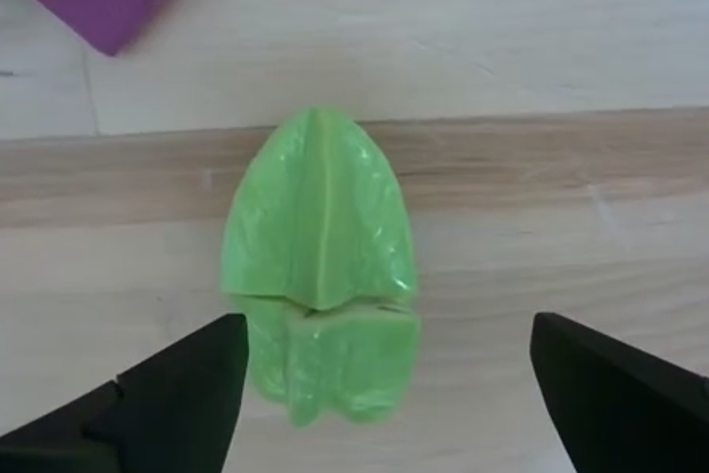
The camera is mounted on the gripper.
Input: the depth at the light green leafy toy at (319, 270)?
A: 23.8 cm
B: 5.1 cm
C: 2.4 cm
D: 11.0 cm
Output: D
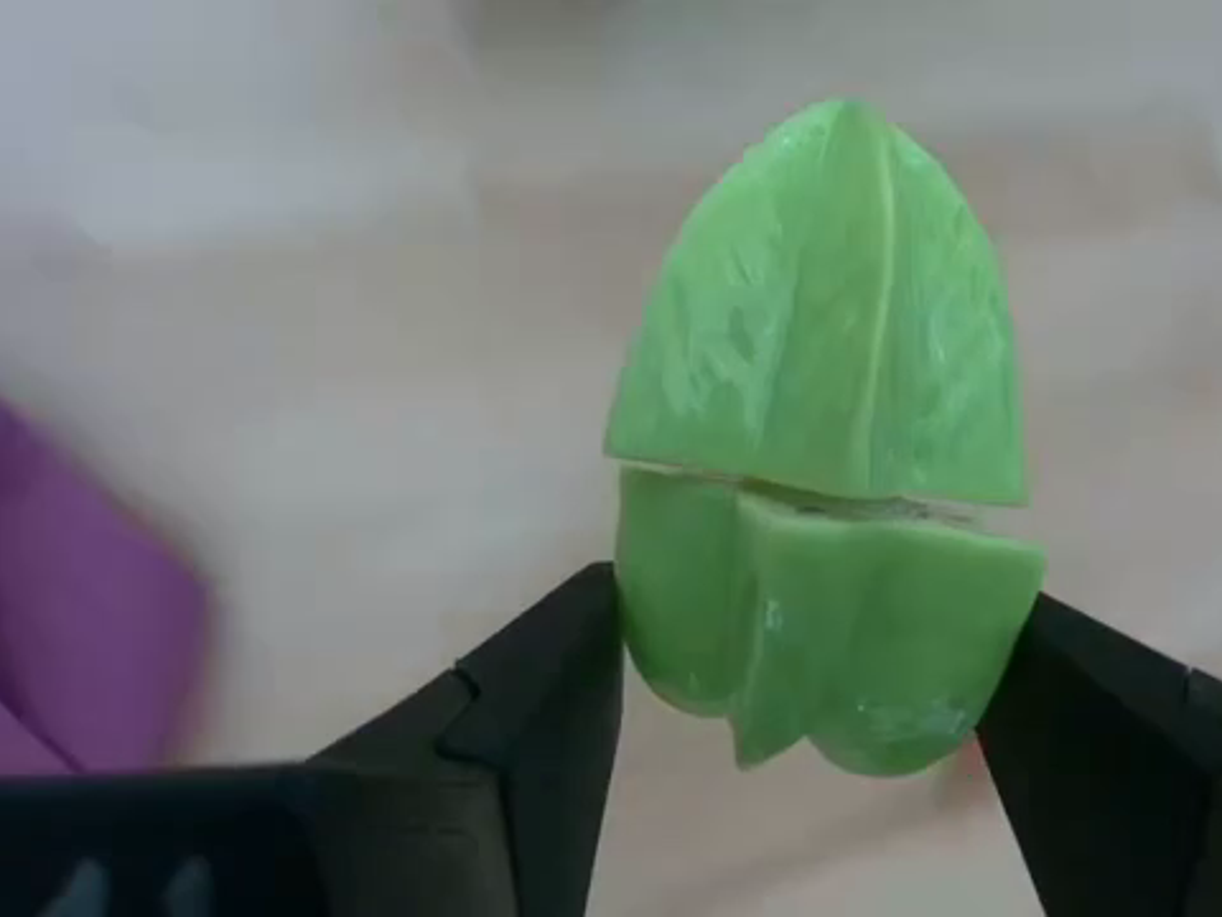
Input: the depth at the light green leafy toy at (815, 408)?
A: 8.6 cm
B: 4.9 cm
C: 15.2 cm
D: 2.8 cm
Output: A
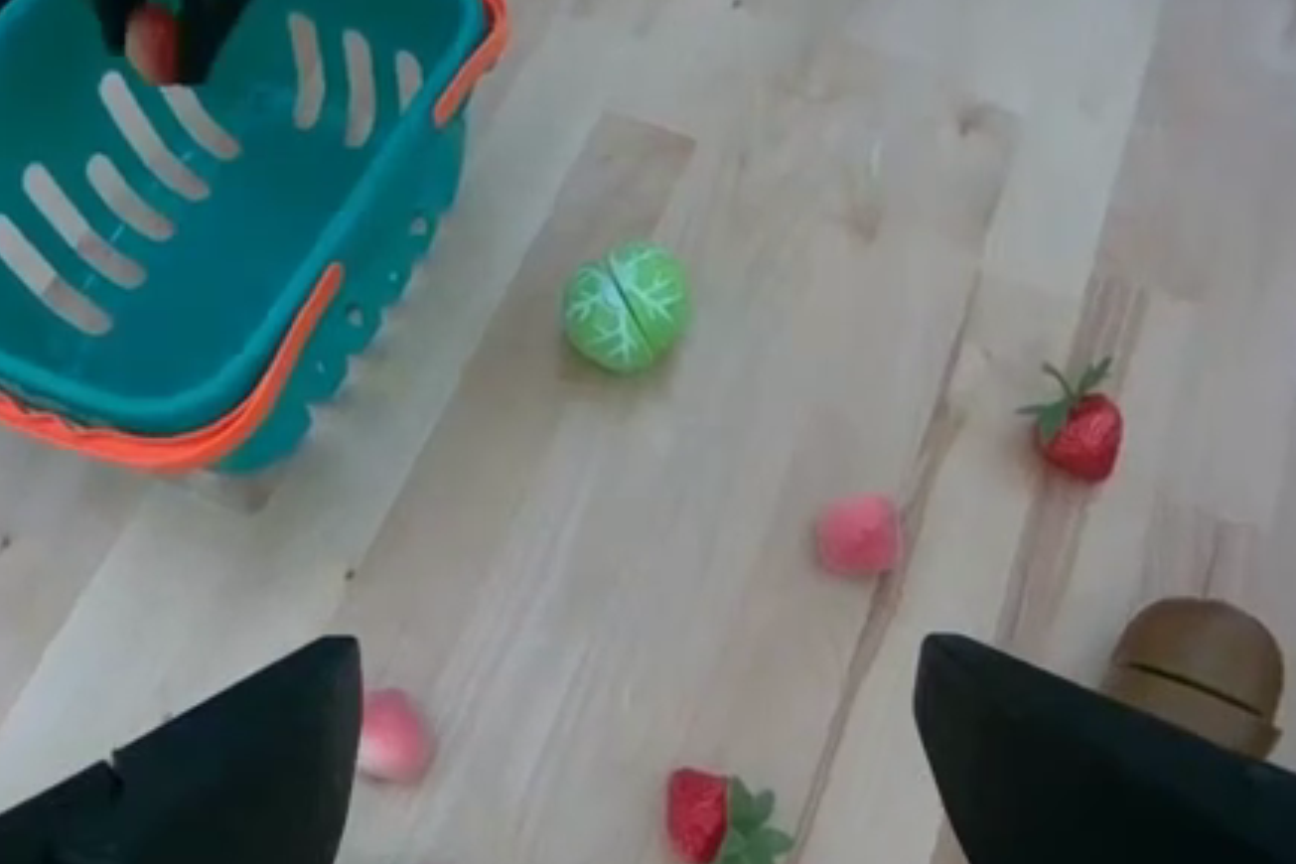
Input: the depth at the basket at (132, 245)?
A: 42.5 cm
B: 85.3 cm
Output: A
